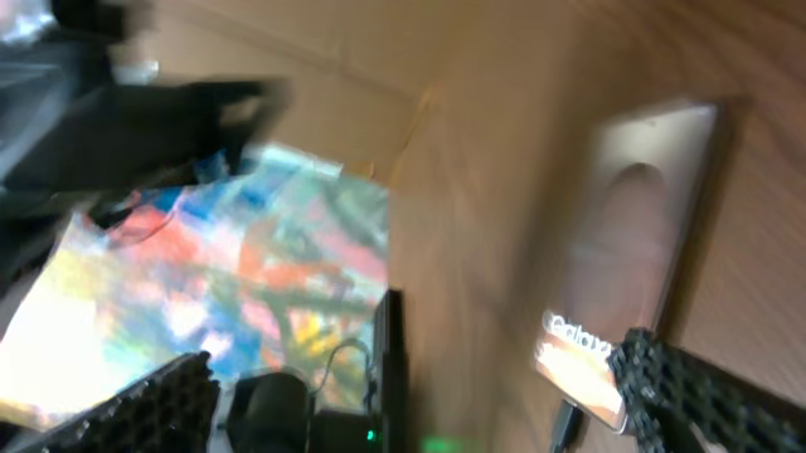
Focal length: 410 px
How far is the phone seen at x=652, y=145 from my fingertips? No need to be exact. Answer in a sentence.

The fingertips are 191 mm from the phone seen at x=652, y=145.

